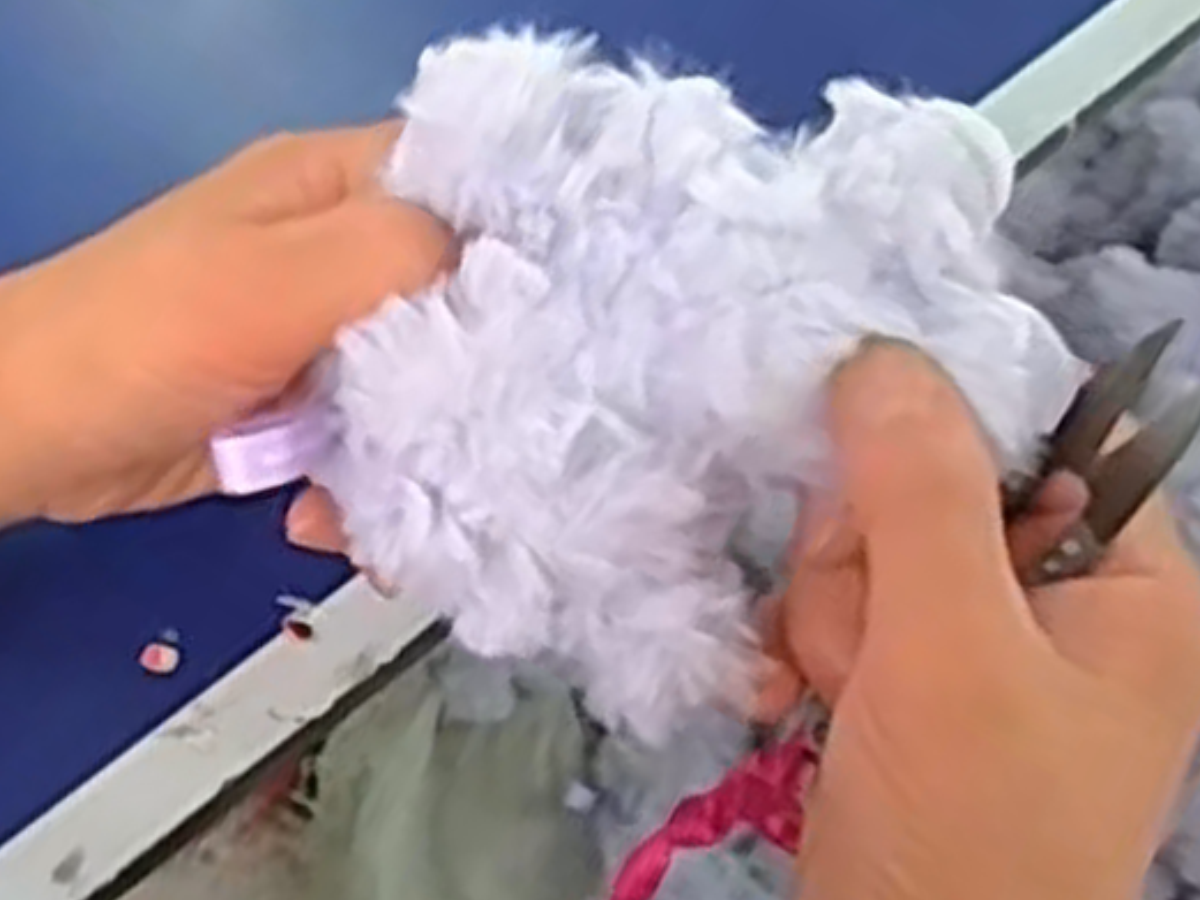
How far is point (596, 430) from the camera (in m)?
0.313
